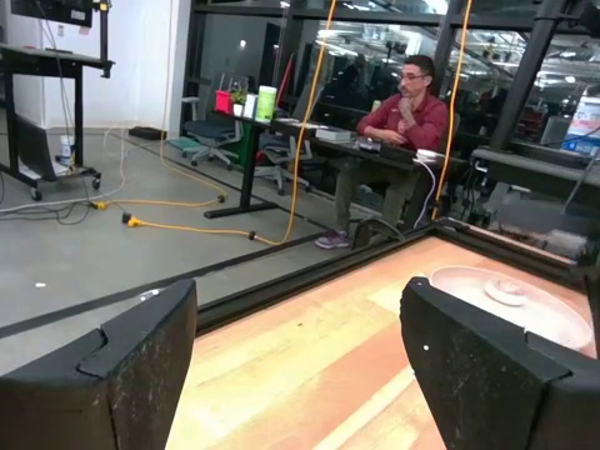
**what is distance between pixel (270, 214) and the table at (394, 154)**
127 centimeters.

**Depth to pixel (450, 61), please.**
320 centimeters.

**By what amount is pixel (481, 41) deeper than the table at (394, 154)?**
114 centimeters.

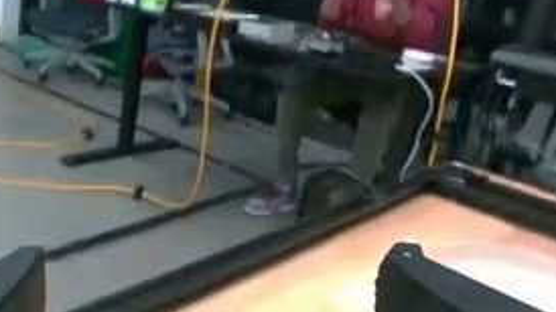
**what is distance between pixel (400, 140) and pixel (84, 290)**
106 centimeters.

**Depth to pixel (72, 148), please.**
291 centimeters.

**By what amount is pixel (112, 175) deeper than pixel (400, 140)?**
59 centimeters.

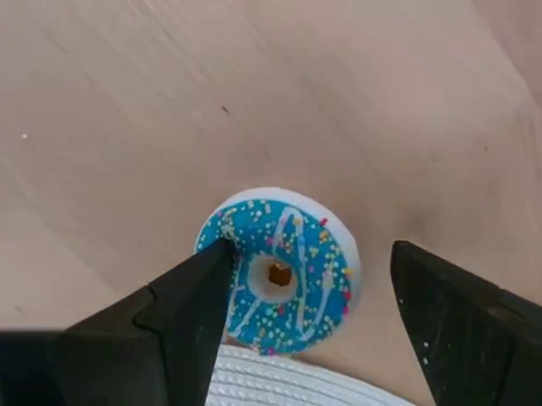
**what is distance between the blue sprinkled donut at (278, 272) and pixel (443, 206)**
5 centimeters.

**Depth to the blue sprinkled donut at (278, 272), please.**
11 centimeters.

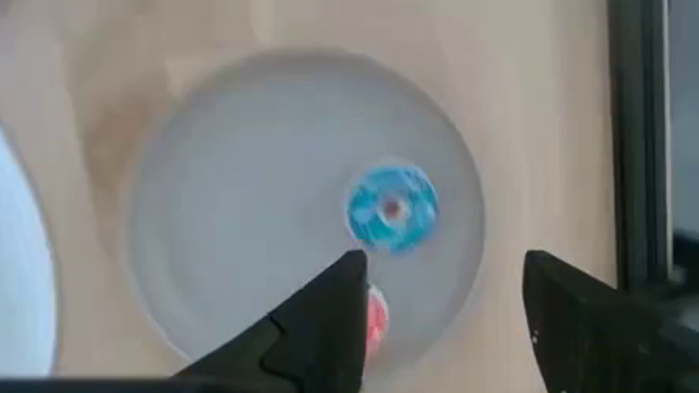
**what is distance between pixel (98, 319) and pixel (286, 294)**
10 centimeters.

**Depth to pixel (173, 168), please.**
26 centimeters.

